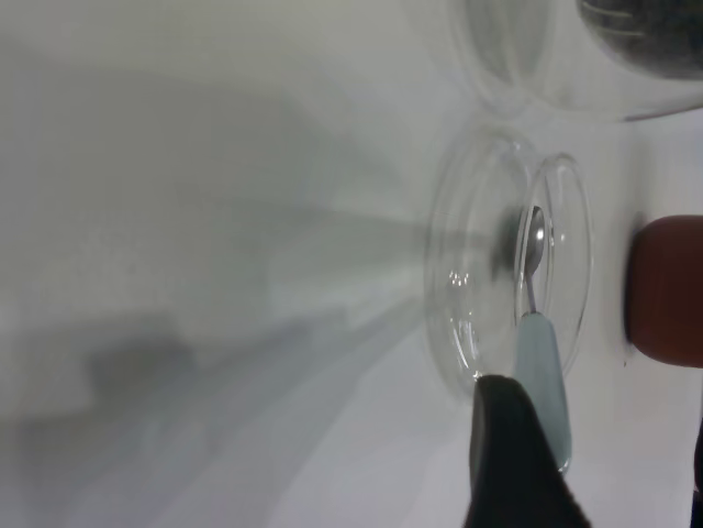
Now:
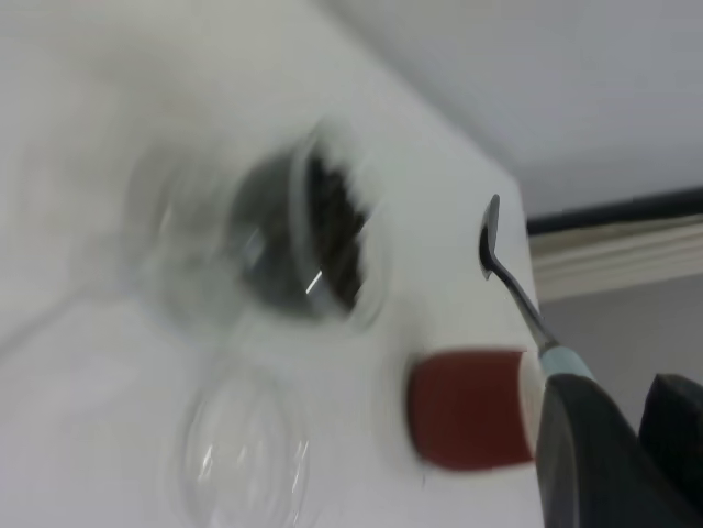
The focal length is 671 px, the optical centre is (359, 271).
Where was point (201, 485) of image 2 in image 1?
[455, 286]
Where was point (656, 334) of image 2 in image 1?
out of view
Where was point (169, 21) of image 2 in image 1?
out of view
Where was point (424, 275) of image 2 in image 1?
[658, 125]
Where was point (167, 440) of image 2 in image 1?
[433, 208]
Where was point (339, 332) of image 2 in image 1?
[591, 153]
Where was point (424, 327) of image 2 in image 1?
[648, 188]
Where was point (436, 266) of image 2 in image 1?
[666, 121]
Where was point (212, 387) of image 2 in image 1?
[482, 159]
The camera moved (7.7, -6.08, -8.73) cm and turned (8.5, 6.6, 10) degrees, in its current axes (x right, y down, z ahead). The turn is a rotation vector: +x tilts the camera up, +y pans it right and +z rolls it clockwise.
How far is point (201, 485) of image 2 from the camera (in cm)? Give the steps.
In image 1: (455, 286)
Lens distortion: small
Corrected for the turn = (455, 286) rotated by (-8.5, -6.6, -10) degrees = (388, 375)
Disparity in x = 388 - 201 = 187 px
Pixels from centre = 388 - 359 = 29 px
Depth = (focal length · move right - pixels from centre · move ahead) / disparity = (671 · 7.7 - 29 · (-8.73)) / 187 = (5166.7 - (-253.17)) / 187 = 5419.87 / 187 = 29.0 cm
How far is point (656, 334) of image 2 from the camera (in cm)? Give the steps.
In image 1: out of view, so can't triangulate
Estimated depth ≈ 159.0 cm
